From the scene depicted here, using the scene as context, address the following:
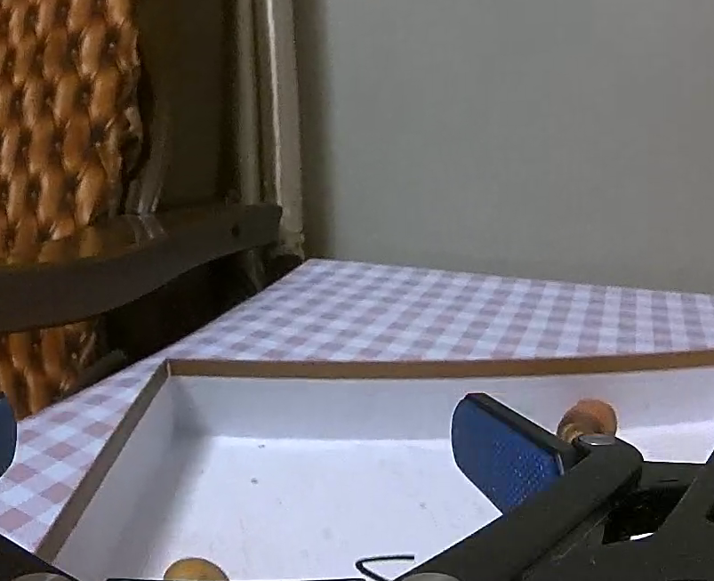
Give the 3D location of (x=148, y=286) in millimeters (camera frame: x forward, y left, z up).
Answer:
(515, 167, 2)

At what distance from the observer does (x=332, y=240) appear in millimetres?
766

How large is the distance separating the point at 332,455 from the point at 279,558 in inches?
3.27

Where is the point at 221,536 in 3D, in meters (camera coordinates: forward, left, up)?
(0.264, 0.054, -0.105)

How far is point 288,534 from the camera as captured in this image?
0.879 ft

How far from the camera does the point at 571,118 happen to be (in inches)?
24.55

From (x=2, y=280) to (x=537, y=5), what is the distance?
1.787 ft

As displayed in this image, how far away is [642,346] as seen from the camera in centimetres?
46.7

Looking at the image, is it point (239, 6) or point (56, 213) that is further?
point (239, 6)

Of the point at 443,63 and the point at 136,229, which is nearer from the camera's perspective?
the point at 136,229

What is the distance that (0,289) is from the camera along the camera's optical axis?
0.372 m

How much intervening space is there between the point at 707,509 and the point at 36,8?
77.6 centimetres

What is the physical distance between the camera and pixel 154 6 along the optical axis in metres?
0.586

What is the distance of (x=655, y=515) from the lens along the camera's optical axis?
3.53 inches

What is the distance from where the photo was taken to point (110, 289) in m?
0.475

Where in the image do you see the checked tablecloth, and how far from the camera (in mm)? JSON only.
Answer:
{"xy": [504, 313], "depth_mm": 551}

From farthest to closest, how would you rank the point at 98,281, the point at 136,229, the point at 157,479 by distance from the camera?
the point at 136,229
the point at 98,281
the point at 157,479

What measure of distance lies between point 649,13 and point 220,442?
0.545m
